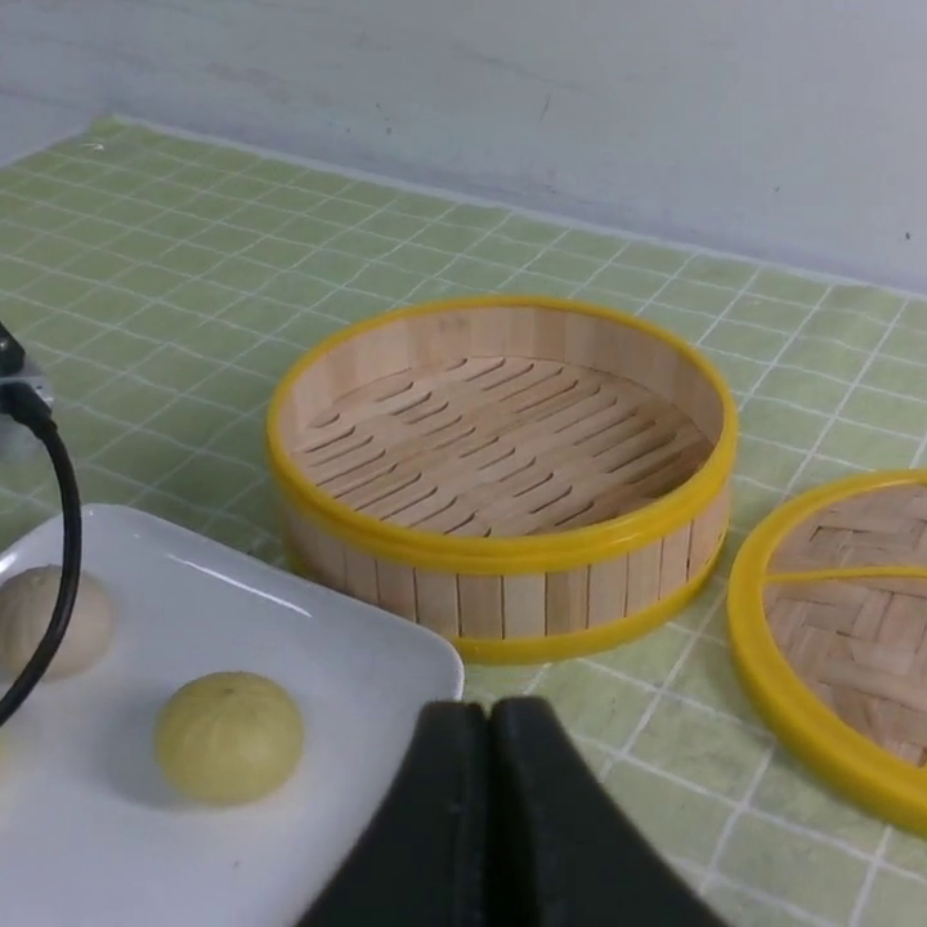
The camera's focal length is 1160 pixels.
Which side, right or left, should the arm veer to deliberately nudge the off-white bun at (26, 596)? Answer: left
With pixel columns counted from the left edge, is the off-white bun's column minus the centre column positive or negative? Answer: negative
